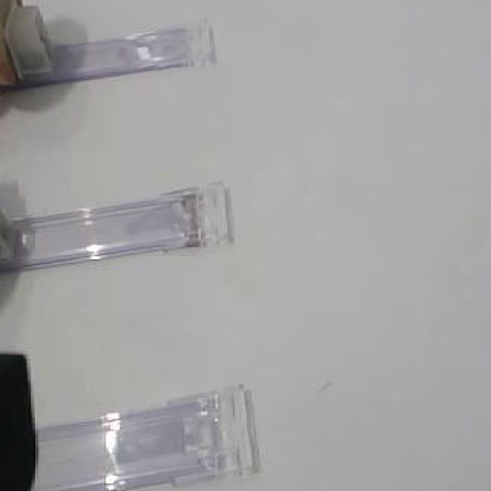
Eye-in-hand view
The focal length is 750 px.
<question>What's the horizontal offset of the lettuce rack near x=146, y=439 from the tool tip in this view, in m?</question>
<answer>left by 0.055 m</answer>
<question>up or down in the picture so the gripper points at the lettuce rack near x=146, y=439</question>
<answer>down</answer>
